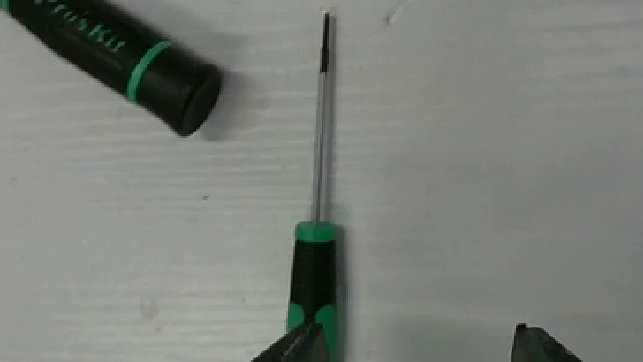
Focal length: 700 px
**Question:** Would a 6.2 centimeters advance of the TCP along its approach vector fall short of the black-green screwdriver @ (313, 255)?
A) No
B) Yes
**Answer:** A)

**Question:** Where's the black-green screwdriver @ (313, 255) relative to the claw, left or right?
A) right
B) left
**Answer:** B)

